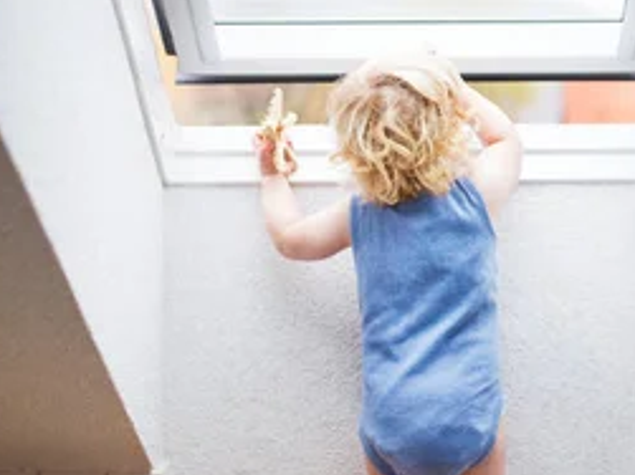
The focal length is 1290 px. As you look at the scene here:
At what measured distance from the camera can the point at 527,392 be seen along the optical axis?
2072 mm

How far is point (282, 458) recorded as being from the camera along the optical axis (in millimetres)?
2099

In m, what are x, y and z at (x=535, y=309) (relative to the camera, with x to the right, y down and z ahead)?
(0.35, 0.12, 2.05)

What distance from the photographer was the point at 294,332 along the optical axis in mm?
2078

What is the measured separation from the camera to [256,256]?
6.80 ft

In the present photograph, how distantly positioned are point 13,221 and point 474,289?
679 millimetres

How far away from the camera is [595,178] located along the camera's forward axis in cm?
202

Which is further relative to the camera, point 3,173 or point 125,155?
point 125,155

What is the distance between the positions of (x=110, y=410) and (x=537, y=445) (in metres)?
0.69

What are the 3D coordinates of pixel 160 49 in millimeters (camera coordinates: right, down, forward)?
(-247, -299, 2082)

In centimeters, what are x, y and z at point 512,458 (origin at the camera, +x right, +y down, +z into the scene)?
(32, 36, 208)

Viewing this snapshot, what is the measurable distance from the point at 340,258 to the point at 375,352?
0.69 ft

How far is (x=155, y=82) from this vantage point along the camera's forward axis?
2017 millimetres

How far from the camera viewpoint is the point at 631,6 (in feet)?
6.57

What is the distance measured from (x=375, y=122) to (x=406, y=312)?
0.28 metres

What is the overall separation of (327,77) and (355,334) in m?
0.42

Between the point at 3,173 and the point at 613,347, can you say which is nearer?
the point at 3,173

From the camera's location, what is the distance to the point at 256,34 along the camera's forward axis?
210 cm

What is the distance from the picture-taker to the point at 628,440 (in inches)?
81.7

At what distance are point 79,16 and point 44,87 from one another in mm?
160
